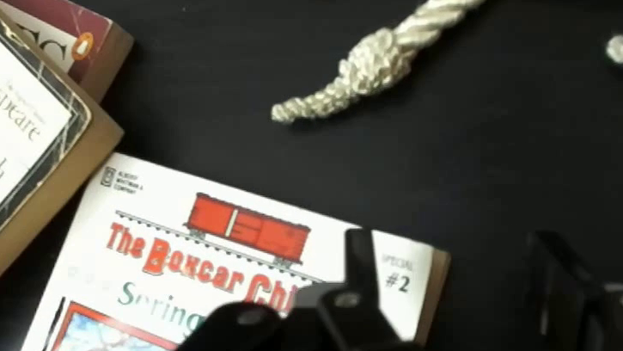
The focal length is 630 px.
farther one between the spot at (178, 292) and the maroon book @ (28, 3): the maroon book @ (28, 3)
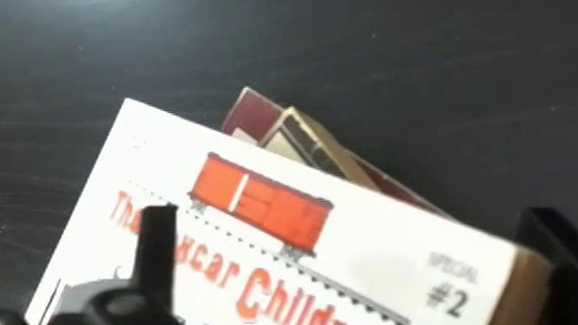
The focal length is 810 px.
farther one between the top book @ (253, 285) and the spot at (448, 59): the spot at (448, 59)
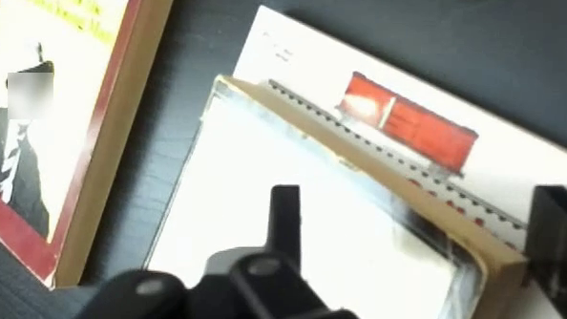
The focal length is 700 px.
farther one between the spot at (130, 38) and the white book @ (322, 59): the spot at (130, 38)
